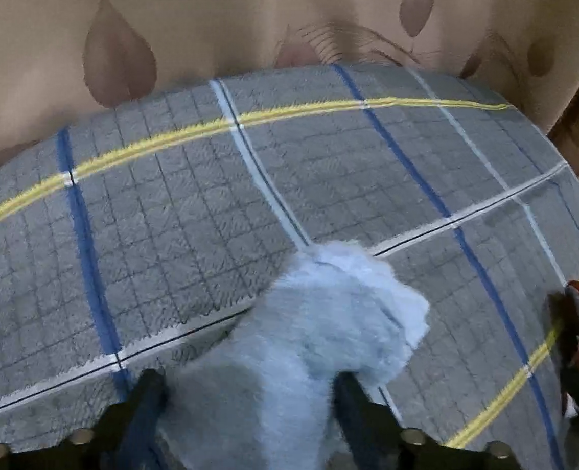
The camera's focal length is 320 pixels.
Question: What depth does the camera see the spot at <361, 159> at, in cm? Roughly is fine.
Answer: 20

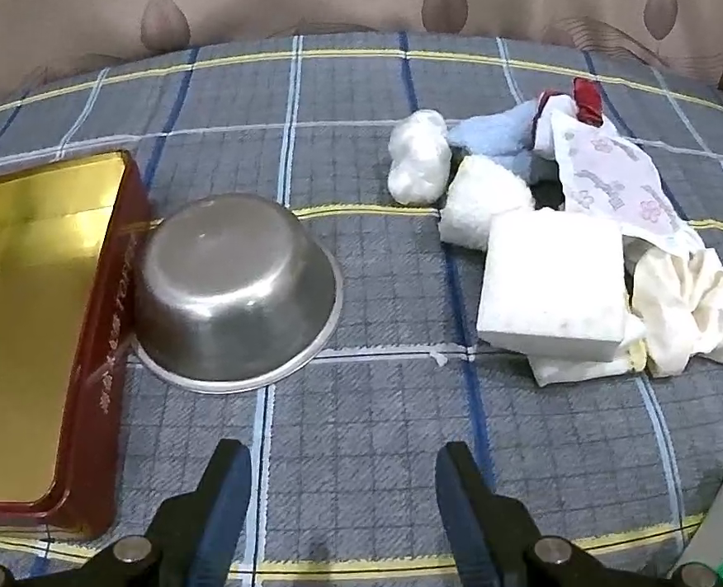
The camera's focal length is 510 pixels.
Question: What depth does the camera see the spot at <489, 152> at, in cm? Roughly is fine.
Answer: 32

